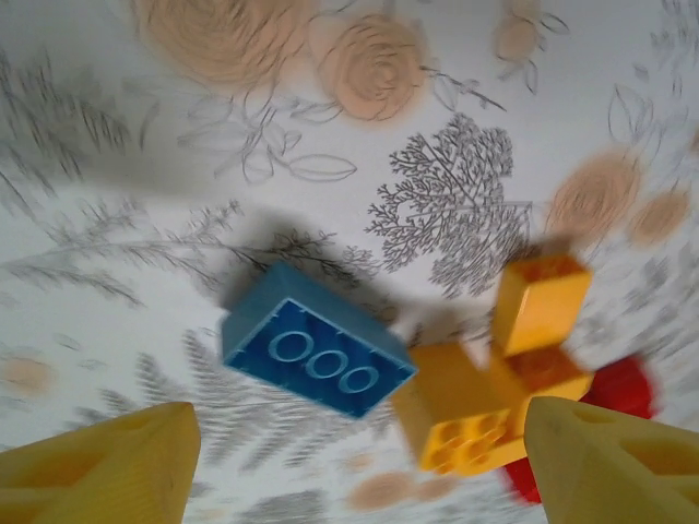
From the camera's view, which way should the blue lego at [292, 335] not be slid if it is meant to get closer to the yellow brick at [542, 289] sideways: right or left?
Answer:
left
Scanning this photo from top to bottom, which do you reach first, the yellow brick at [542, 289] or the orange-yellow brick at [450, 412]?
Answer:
the yellow brick
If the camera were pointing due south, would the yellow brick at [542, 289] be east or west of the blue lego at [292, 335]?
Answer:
west
